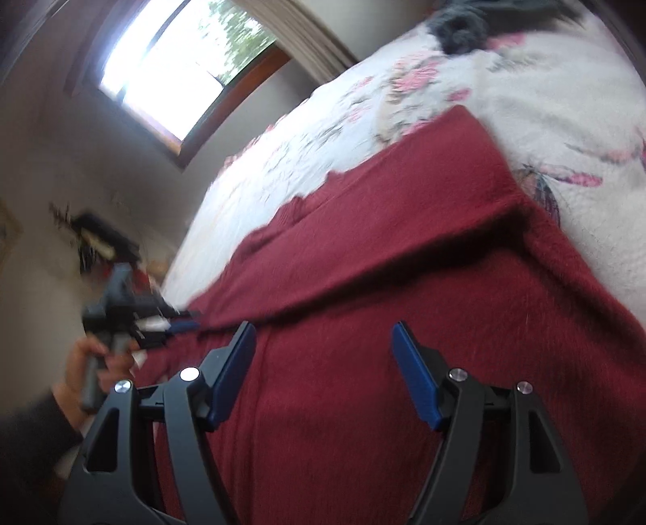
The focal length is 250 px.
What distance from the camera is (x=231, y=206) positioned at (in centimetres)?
77.2

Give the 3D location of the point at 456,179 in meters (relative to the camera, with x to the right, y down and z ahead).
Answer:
(0.096, -0.063, 0.156)

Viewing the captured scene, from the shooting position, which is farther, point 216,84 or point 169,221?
point 169,221

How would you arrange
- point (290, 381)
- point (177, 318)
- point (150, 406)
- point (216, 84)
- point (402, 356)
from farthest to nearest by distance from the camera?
point (216, 84), point (177, 318), point (290, 381), point (402, 356), point (150, 406)

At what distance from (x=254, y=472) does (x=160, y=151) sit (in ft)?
8.42

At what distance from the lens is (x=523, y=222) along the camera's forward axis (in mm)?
102

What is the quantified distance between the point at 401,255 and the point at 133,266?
2463 mm

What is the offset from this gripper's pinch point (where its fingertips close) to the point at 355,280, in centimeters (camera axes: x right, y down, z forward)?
(2.1, -2.7, 4.5)

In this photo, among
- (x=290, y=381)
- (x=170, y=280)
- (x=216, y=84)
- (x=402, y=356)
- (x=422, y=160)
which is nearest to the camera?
(x=402, y=356)

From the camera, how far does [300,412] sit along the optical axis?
0.462ft

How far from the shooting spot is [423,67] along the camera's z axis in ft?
1.20

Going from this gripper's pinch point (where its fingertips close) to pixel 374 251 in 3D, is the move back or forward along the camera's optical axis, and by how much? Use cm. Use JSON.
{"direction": "forward", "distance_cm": 4.9}

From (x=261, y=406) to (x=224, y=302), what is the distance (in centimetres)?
19.4

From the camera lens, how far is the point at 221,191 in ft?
3.44

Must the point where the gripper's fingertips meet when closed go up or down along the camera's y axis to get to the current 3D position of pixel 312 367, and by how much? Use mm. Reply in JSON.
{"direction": "down", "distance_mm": 31}

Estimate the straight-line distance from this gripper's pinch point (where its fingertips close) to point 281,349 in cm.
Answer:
7.6

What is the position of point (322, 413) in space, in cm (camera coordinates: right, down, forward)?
(-0.1, 8.8, 13.1)

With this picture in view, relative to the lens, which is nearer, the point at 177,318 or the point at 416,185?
the point at 416,185

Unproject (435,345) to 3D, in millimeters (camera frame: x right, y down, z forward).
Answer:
(55, 40, 110)

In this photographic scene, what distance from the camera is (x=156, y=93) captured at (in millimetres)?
1462

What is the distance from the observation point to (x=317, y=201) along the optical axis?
1.066ft

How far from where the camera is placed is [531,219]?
0.10 meters

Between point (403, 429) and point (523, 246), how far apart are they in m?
0.11

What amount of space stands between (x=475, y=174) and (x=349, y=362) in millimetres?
153

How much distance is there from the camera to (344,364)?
0.14m

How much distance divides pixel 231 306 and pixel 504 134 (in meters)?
0.35
